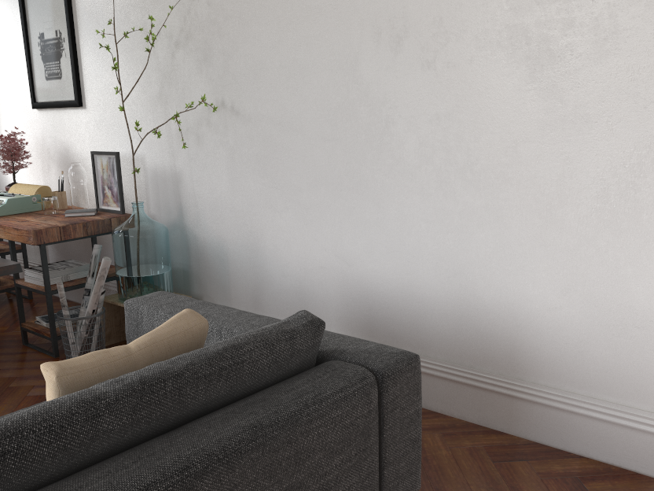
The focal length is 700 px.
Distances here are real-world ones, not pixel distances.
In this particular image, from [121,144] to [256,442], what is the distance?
3244mm

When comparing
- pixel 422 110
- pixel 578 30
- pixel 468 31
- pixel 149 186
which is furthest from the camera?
pixel 149 186

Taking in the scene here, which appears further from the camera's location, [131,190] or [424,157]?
[131,190]

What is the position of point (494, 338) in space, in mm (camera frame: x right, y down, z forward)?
(690, 386, 2890)

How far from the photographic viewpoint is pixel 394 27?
9.70ft

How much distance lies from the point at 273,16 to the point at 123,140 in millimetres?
1471

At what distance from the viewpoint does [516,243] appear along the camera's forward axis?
9.05 ft

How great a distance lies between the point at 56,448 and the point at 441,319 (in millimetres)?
1998

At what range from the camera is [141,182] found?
14.1 feet

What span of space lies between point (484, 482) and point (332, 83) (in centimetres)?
183

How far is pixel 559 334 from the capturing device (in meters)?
2.70

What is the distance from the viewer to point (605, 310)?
8.44 feet

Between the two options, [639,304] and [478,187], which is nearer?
[639,304]

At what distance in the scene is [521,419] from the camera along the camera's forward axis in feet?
9.36

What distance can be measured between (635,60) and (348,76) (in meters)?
1.22

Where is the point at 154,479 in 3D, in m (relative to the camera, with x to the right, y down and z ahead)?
(-0.34, 0.46, 1.35)

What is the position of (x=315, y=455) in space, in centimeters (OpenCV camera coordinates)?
(-3, 52, 169)

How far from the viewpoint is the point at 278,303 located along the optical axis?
3693 millimetres

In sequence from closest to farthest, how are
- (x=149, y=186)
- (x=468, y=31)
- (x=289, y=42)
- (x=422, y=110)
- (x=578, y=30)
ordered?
1. (x=578, y=30)
2. (x=468, y=31)
3. (x=422, y=110)
4. (x=289, y=42)
5. (x=149, y=186)

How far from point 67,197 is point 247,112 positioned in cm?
197

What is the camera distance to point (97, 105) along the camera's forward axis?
14.7 feet

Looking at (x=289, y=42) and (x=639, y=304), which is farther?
(x=289, y=42)

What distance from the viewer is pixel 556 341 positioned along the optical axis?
2.72 m
